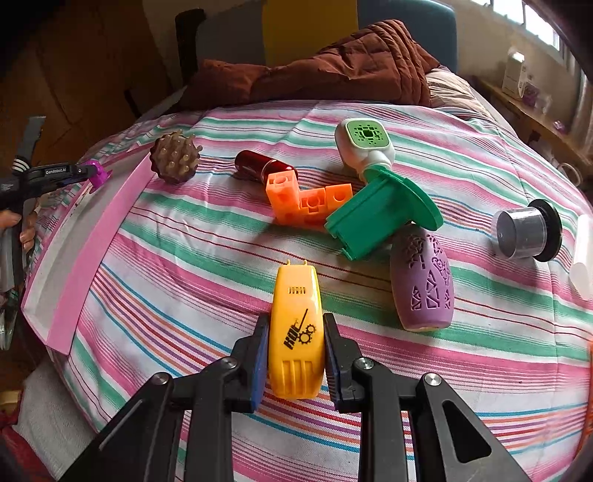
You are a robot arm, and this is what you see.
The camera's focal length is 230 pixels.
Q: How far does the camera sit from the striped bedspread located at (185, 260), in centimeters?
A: 16.9 centimeters, roughly.
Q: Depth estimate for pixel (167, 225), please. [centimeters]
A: It's about 19.4 centimeters away.
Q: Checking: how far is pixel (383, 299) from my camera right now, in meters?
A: The camera is 0.136 meters from pixel (383, 299).
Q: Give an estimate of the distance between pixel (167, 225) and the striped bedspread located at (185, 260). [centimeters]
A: Around 5.4 centimeters, point to point.
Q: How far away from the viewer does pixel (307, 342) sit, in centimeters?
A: Pixel (307, 342) sits about 9.7 centimeters away.
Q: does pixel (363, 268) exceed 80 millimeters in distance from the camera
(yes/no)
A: Yes.
